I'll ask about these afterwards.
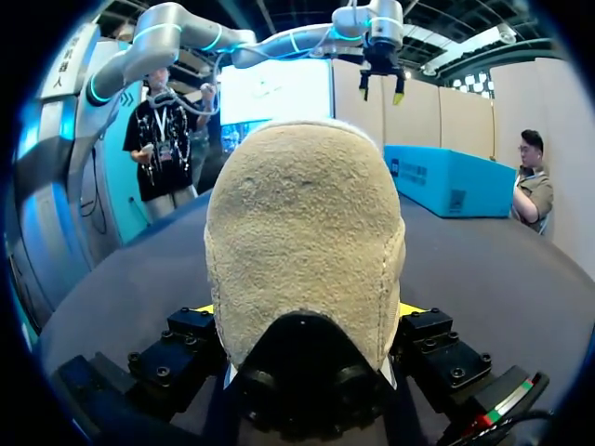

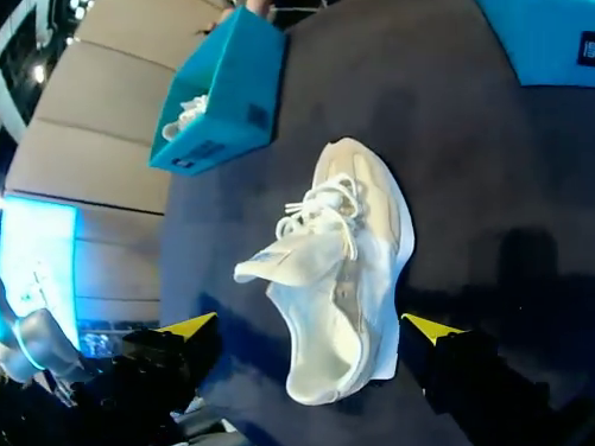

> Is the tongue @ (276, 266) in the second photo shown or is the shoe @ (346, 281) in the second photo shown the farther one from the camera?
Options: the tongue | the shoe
the shoe
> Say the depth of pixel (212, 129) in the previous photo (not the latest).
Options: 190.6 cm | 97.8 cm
190.6 cm
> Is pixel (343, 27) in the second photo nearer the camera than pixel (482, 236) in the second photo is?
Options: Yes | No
No
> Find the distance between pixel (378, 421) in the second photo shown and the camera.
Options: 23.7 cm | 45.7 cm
23.7 cm
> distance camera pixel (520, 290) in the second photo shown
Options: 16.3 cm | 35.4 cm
16.3 cm
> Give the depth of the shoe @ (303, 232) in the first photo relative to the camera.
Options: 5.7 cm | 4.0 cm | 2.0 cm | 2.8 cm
5.7 cm
